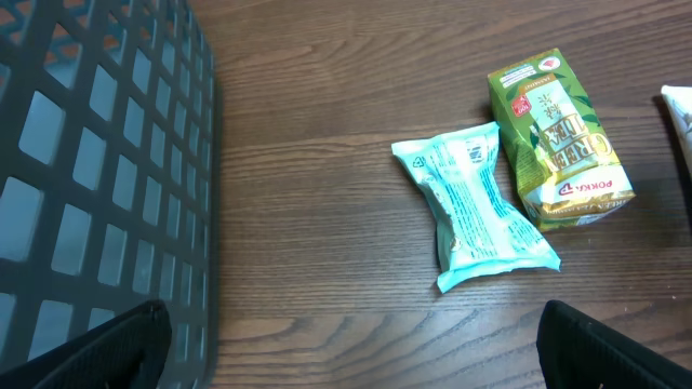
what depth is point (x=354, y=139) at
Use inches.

13.0

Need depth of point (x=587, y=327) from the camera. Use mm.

72

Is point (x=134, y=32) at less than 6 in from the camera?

no

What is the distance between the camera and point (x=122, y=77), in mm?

180

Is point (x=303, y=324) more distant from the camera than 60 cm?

no

